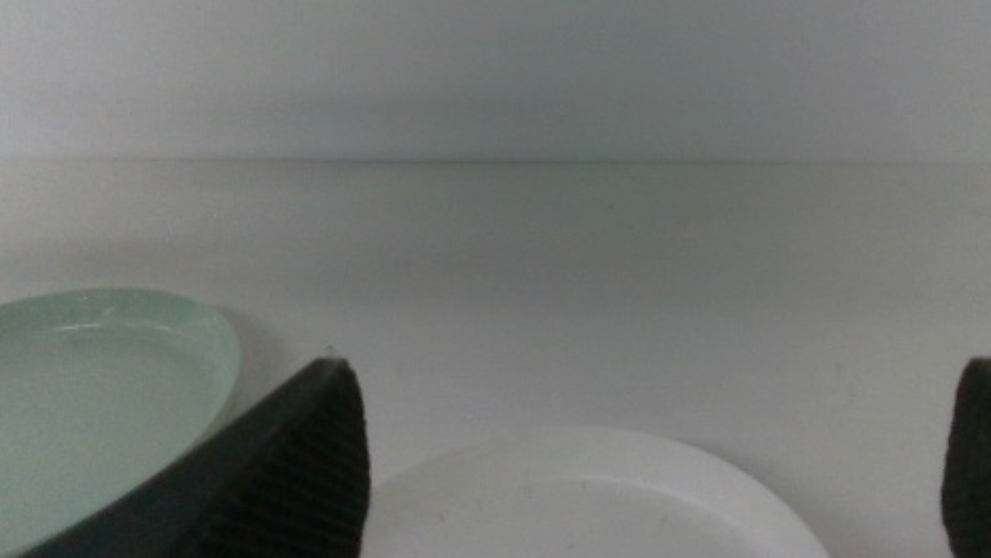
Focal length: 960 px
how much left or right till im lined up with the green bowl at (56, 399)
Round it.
Looks like 25 cm to the left.

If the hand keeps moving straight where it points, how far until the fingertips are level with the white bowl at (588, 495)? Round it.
About 20 cm, forward only.

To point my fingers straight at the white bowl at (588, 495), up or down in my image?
Shift down, then it points at the white bowl at (588, 495).

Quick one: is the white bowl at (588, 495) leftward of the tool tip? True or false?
true

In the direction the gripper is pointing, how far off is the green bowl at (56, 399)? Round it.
Still 27 cm.

